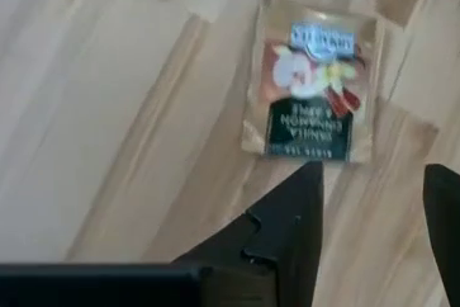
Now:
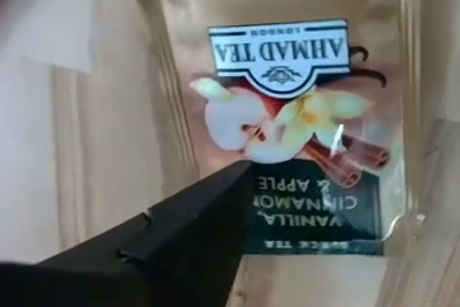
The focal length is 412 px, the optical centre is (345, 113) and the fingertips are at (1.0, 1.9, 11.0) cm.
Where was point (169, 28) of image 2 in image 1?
[272, 16]
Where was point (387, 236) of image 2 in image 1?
[352, 152]
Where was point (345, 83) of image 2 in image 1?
[349, 61]
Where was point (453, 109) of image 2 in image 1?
[387, 91]
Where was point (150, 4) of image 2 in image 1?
[269, 3]
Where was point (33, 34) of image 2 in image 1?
out of view
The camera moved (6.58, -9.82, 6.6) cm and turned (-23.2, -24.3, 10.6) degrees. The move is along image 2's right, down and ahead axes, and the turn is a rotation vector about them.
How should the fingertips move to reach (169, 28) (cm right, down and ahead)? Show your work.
Match in image 1: (272, 16)
Lens distortion: small
Without the rotation = (272, 16) rotated by (23.2, 24.3, -10.6) degrees = (416, -192)
Disparity in x = 416 - 169 = 247 px
Pixels from centre = 416 - 345 = 71 px
Depth = (focal length * move right - pixels from centre * move ahead) / disparity = (412 * 6.58 - 71 * 6.6) / 247 = (2710.96 - 468.6) / 247 = 2242.36 / 247 = 9.1 cm
Right of the camera = (x - centre x) * depth / focal length = (169 - 345) * 9.1 / 412 = -3.9 cm
Down from the camera = (y - centre y) * depth / focal length = (28 - 113) * 9.1 / 412 = -1.9 cm
Offset = (right, down, depth) - fingertips = (-3.9, -1.9, 9.1) - (1.0, 1.9, 11.0) = (-4.9, -3.8, -1.9) cm
Between the fingers? no
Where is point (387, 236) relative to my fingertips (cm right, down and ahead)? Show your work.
Match in image 1: (352, 152)
Lens distortion: small
Without the rotation = (352, 152) rotated by (23.2, 24.3, -10.6) degrees = (538, -47)
Disparity in y = -47 - 236 = -283 px
Pixels from centre = -47 - 113 = -160 px
Depth = (focal length * move down - pixels from centre * move ahead) / disparity = (412 * (-9.82) - (-160) * 6.6) / (-283) = (-4045.84 - (-1056)) / (-283) = -2989.84 / (-283) = 10.6 cm
Right of the camera = (x - centre x) * depth / focal length = (387 - 345) * 10.6 / 412 = 1.1 cm
Down from the camera = (y - centre y) * depth / focal length = (236 - 113) * 10.6 / 412 = 3.2 cm
Offset = (right, down, depth) - fingertips = (1.1, 3.2, 10.6) - (1.0, 1.9, 11.0) = (0.1, 1.3, -0.4) cm
Between the fingers? maybe
